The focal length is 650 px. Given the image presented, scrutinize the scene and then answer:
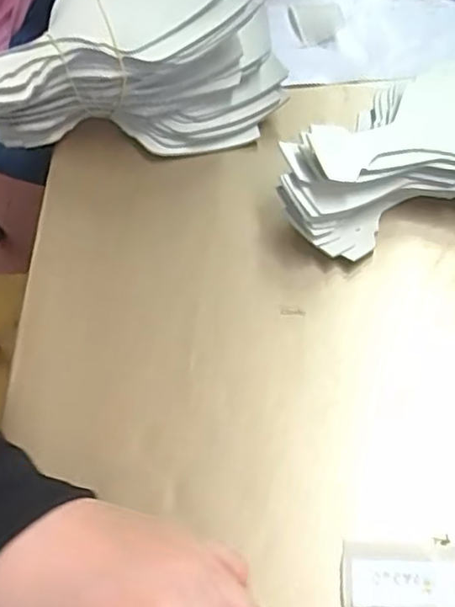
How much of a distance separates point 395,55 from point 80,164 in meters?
0.250

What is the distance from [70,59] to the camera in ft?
1.402

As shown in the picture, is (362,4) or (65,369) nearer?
(65,369)

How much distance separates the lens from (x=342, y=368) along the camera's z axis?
14.09 inches

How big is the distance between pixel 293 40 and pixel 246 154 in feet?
0.387

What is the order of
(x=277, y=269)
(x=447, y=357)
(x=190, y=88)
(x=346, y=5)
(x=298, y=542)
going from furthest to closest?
(x=346, y=5) → (x=190, y=88) → (x=277, y=269) → (x=447, y=357) → (x=298, y=542)

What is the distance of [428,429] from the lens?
33.8 centimetres

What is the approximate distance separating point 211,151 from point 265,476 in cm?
23.2

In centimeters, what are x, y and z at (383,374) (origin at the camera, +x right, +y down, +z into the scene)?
(8.7, 3.9, 35.6)

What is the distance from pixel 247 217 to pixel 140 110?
0.107 m

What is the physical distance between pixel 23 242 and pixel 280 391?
41.52 inches

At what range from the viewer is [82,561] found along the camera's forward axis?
0.243 metres

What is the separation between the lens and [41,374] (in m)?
0.370

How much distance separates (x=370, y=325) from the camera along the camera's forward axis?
1.217 ft

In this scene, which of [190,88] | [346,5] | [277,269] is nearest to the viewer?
[277,269]

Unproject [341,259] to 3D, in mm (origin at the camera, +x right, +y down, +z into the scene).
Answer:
(69, -27, 393)

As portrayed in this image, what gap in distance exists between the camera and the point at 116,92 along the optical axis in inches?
17.06

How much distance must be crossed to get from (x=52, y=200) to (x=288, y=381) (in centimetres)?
21.0

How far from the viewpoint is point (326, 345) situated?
367 millimetres

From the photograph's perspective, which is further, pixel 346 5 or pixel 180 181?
pixel 346 5

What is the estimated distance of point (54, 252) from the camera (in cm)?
42.2

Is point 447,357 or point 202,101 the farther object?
point 202,101

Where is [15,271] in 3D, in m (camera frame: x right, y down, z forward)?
(-0.405, -0.062, 1.292)
